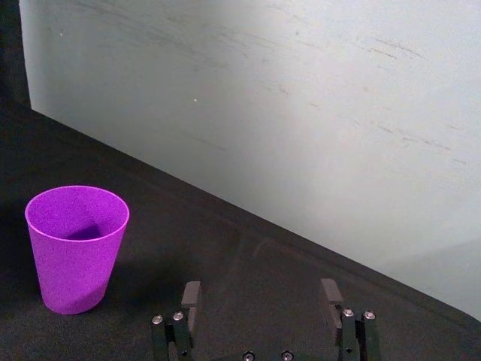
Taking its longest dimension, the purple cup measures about 10 cm.
